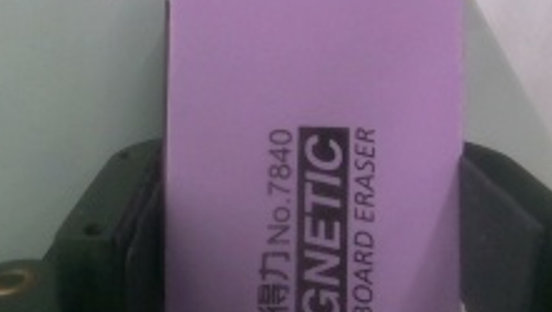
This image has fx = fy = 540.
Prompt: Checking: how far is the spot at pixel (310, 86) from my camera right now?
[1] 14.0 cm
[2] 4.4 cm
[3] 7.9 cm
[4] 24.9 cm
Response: [3] 7.9 cm

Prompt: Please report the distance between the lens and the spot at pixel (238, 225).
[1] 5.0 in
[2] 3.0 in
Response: [2] 3.0 in

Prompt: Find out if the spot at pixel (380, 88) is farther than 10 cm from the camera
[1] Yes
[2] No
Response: [2] No

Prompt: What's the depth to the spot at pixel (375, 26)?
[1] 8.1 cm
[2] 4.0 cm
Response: [1] 8.1 cm

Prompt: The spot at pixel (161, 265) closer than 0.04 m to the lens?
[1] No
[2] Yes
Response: [1] No

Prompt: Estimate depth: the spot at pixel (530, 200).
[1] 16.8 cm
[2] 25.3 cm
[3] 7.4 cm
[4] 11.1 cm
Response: [3] 7.4 cm

